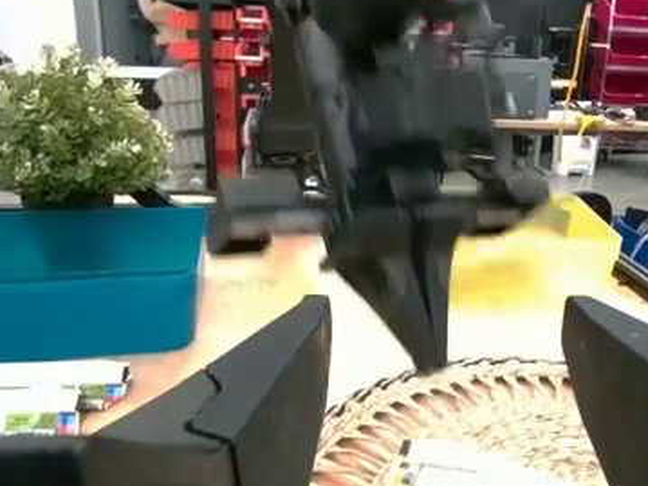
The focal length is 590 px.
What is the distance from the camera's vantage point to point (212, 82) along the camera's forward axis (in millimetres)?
2539

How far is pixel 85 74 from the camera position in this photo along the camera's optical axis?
1.913ft

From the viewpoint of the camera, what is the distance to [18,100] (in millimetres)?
542

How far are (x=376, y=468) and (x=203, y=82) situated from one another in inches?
96.23

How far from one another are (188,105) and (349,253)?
2.59 meters

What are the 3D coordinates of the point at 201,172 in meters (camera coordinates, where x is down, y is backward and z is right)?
(-0.331, -2.778, -0.559)

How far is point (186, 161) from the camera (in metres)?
2.83

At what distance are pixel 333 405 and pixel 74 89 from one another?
0.39m

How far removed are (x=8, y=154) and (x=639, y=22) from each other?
14.870 ft

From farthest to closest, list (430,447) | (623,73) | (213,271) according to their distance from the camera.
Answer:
(623,73) → (213,271) → (430,447)

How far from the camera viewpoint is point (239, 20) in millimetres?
2349

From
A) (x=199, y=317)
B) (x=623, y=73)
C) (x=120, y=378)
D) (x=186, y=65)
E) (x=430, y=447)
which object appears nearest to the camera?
(x=430, y=447)

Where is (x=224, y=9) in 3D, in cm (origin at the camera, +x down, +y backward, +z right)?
(-95.3, -239.5, -39.9)

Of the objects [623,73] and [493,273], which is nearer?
[493,273]

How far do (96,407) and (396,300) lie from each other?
24.2 centimetres

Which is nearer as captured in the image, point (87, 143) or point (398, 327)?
point (398, 327)

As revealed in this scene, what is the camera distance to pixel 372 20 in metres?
0.27

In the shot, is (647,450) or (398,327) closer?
(647,450)

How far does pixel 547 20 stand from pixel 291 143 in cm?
426.7

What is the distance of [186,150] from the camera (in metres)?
2.81

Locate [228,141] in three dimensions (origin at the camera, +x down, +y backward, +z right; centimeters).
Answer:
(-44.4, -259.0, -40.8)

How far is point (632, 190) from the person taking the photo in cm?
365.4

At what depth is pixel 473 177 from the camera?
297mm
